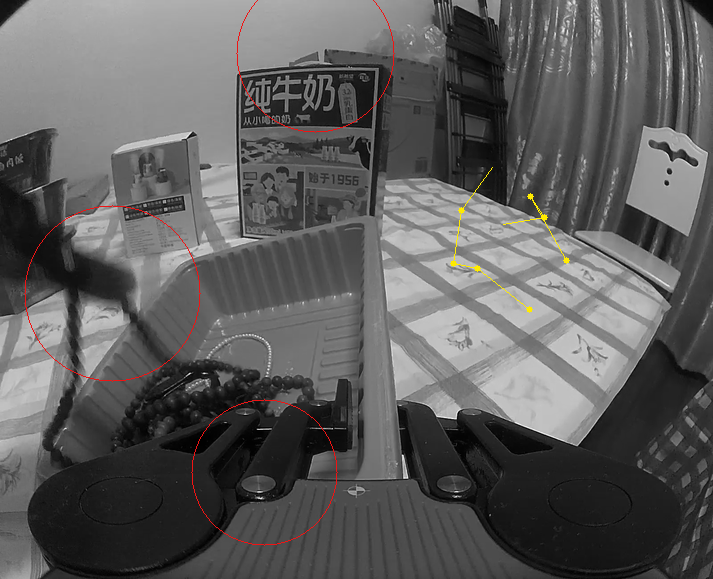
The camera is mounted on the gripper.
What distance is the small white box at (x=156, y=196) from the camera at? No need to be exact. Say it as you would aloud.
Four hundred thirty-eight millimetres.
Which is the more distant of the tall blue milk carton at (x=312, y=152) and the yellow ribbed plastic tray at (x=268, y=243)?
The tall blue milk carton.
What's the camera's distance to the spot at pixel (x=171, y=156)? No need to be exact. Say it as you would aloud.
Four hundred fifteen millimetres.
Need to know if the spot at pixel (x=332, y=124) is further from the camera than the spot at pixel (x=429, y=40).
No.
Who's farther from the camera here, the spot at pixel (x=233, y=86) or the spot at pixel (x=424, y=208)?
The spot at pixel (x=233, y=86).
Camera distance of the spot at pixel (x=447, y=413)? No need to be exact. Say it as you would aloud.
Two hundred forty-four millimetres.
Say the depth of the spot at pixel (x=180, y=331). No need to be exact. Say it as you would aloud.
Two hundred fifty-two millimetres.
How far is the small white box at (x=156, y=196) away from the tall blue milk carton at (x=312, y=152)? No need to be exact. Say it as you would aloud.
Two hundred fifty-seven millimetres.
